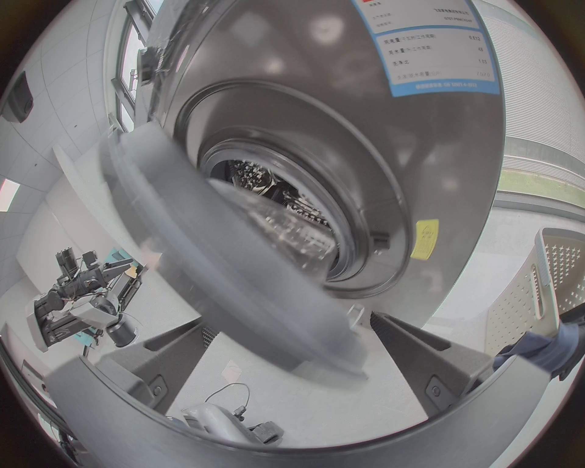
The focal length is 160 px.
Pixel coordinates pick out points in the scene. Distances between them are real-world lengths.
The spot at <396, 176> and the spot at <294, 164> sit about 91 millimeters from each other.
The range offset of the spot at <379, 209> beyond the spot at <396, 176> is 33 millimeters.
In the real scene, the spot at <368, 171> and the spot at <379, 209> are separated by 39 millimeters, point to point.
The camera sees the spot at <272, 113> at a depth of 109 millimeters.
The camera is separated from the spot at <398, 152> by 83 millimeters.
